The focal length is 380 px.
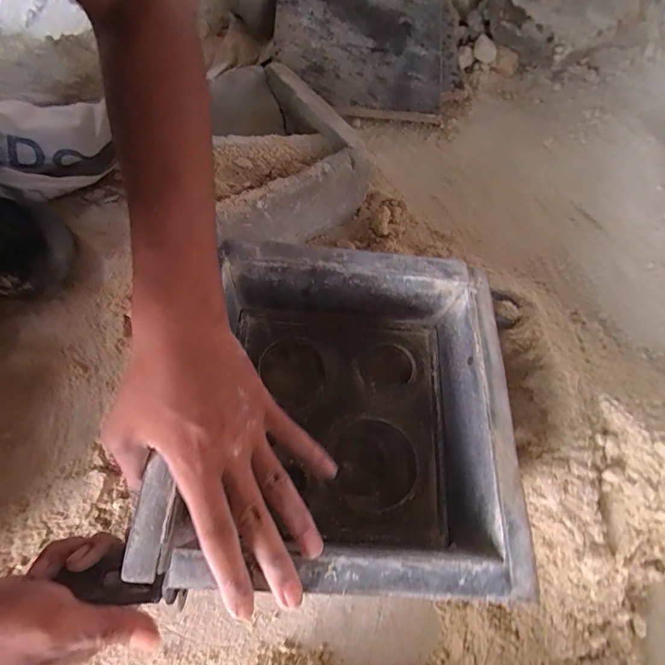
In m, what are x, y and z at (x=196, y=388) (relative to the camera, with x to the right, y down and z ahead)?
(-0.081, 0.033, 0.225)

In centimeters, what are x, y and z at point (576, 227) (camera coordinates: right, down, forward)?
(32.4, -13.9, 50.5)

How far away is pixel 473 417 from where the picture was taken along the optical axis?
0.29 m

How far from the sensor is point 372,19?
21.77 inches

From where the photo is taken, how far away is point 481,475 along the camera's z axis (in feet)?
0.88

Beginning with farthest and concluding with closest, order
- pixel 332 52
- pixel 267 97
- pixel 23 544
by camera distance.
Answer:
1. pixel 332 52
2. pixel 267 97
3. pixel 23 544

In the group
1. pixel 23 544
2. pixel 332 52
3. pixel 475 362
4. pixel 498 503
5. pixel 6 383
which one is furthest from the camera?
pixel 332 52

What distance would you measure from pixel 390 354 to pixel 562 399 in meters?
0.15

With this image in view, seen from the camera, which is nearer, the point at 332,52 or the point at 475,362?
the point at 475,362

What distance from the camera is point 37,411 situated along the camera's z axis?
14.69 inches

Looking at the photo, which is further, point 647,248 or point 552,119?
point 552,119

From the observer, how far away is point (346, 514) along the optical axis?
31.7 cm

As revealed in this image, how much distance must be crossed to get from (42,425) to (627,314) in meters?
0.64

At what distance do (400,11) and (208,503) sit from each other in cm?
68.3

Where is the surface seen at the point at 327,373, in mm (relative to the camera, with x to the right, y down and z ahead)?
(-5, 40, 368)

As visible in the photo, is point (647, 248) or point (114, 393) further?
point (647, 248)

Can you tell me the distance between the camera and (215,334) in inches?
9.51

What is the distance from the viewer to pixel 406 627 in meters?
0.32

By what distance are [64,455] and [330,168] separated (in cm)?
37.5

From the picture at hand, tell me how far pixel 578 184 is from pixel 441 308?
36.1 cm

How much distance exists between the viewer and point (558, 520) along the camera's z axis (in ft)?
0.99

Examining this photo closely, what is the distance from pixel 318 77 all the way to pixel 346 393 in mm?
460

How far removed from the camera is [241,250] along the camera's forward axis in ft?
1.00
